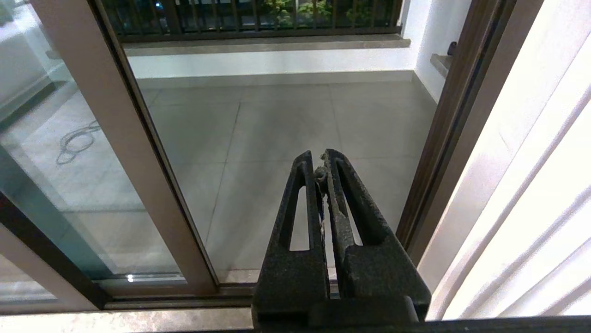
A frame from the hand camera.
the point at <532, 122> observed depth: 0.415 meters
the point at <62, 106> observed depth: 0.502 meters
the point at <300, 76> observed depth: 1.897 meters
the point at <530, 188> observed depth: 0.430 meters
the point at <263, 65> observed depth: 1.872 meters
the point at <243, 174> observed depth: 1.308 meters
